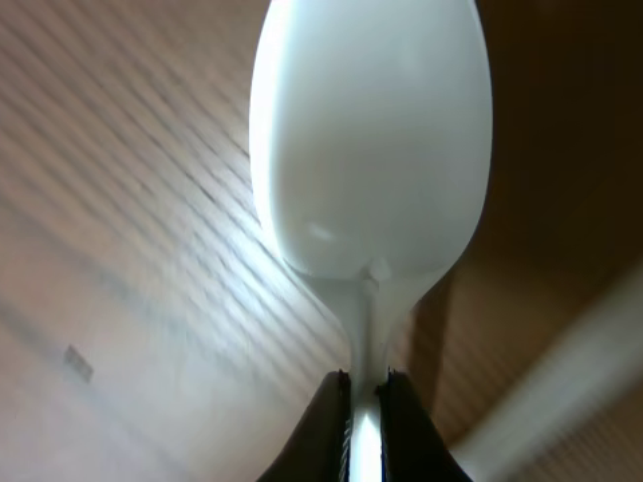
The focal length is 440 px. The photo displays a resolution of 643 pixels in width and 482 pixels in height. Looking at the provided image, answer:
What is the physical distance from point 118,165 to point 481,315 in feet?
0.409

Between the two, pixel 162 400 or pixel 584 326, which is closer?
pixel 584 326

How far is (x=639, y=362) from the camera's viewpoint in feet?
0.453

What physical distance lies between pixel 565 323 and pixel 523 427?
0.049 metres

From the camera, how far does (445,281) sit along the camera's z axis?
13.6 cm

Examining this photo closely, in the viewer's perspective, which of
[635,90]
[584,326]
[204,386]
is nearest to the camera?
[635,90]

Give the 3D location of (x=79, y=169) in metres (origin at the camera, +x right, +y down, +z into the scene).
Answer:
(-0.075, -0.022, 0.142)

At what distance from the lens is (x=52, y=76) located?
130mm

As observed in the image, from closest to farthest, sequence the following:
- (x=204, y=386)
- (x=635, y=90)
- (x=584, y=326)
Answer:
1. (x=635, y=90)
2. (x=584, y=326)
3. (x=204, y=386)

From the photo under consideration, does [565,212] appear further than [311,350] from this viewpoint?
No

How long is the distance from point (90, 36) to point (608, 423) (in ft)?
0.693

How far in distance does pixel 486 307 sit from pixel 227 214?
0.292 ft

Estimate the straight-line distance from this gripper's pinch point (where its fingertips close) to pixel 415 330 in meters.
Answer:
0.057

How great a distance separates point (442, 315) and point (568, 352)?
0.151ft

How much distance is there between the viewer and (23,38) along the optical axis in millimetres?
127

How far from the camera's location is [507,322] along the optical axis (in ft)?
0.458

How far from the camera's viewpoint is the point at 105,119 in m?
0.133

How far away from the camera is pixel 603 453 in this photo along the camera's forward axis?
0.516 ft

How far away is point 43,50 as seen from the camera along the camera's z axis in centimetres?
12.7

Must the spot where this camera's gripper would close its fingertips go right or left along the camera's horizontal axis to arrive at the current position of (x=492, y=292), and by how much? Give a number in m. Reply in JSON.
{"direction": "right", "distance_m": 0.047}

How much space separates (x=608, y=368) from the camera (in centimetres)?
14.1

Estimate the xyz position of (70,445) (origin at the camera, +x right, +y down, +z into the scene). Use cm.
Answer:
(-11.1, 9.1, 20.3)

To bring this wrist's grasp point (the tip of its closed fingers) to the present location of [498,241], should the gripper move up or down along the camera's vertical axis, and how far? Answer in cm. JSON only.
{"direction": "up", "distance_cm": 3.4}

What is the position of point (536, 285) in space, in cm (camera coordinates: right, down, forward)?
(6.8, 1.4, 13.2)

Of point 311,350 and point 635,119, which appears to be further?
point 311,350

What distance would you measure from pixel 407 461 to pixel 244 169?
0.318 ft

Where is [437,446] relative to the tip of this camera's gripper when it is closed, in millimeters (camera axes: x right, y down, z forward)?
(9, -4, -34)
